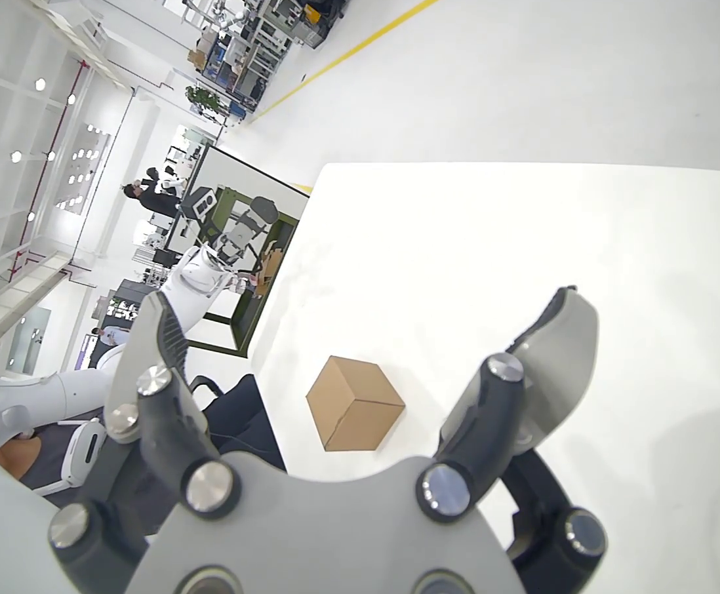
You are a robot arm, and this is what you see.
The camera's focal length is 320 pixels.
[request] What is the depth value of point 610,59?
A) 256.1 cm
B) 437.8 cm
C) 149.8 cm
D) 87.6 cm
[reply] D
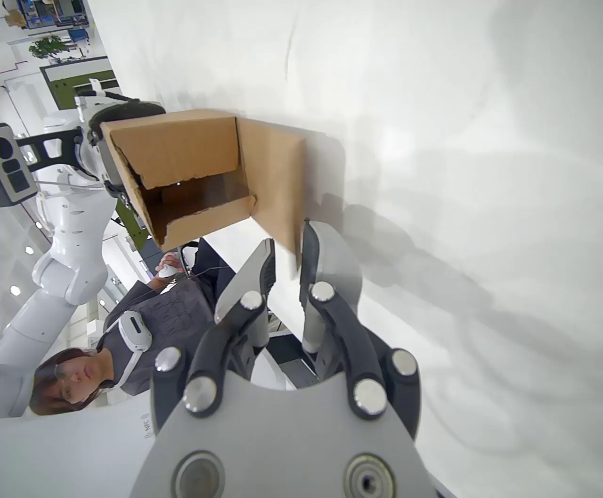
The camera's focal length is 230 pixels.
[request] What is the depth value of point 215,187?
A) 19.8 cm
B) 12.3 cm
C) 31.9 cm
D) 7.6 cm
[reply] A
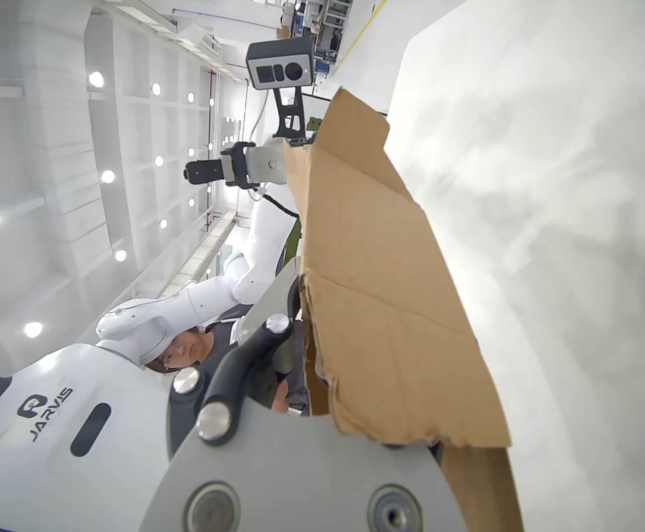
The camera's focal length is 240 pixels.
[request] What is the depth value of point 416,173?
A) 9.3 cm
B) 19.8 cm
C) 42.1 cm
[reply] C
